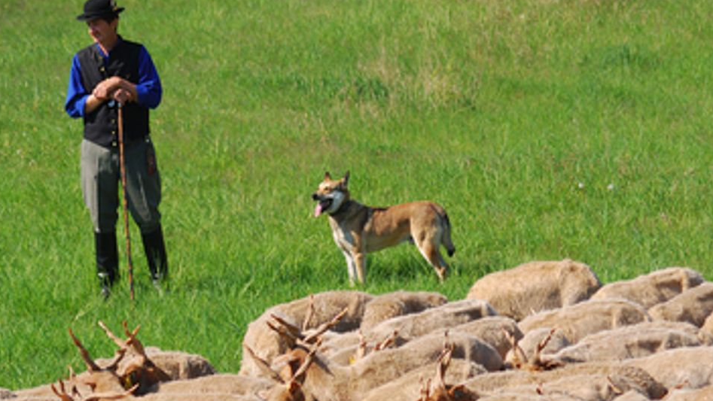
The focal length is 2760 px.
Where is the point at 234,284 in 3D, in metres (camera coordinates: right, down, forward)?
(-1.03, 0.71, 23.20)

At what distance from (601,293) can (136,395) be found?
4699 mm

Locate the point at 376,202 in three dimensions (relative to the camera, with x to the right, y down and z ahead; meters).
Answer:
(0.22, 0.02, 29.75)

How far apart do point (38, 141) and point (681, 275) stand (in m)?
18.8

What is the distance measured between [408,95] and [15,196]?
28.6ft

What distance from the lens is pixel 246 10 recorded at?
5016cm

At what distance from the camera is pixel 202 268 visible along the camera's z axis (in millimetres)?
24502

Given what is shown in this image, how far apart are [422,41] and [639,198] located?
51.8 feet

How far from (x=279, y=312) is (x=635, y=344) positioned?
115 inches

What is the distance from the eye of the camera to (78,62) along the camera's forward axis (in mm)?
23393

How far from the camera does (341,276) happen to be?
968 inches

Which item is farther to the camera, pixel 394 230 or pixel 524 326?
pixel 394 230

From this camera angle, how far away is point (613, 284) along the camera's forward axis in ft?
60.0

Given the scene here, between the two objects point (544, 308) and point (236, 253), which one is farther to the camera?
point (236, 253)

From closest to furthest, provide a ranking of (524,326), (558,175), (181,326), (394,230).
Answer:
(524,326) → (181,326) → (394,230) → (558,175)

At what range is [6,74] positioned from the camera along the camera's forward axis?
43912mm

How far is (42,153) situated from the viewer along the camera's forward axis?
3500cm

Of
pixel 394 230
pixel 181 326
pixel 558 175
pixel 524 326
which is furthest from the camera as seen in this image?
pixel 558 175

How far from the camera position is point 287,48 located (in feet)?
146

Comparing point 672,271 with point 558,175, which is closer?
point 672,271

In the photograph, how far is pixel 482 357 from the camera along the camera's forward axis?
14.5 meters

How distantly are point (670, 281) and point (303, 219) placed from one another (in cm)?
1023

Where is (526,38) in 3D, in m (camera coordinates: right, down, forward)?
(2.68, -2.55, 43.43)
